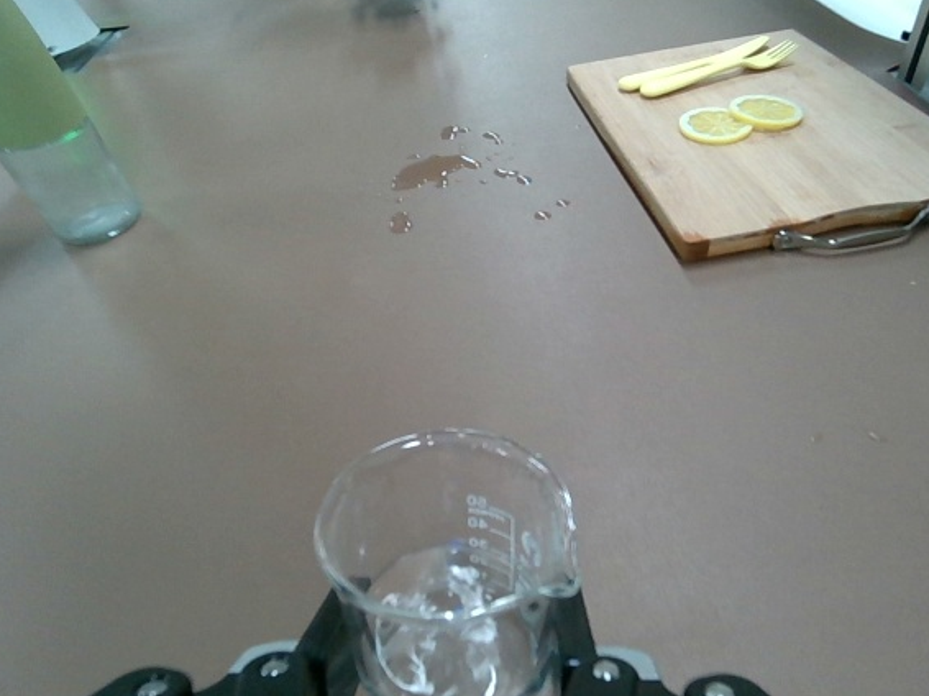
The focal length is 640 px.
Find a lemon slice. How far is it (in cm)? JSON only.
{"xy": [713, 127], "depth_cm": 50.8}
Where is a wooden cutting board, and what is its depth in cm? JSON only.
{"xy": [865, 160], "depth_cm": 45.8}
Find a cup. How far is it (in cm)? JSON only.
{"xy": [445, 531], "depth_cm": 19.7}
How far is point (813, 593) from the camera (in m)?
0.260
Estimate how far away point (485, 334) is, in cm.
39.4
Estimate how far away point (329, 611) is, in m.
0.139
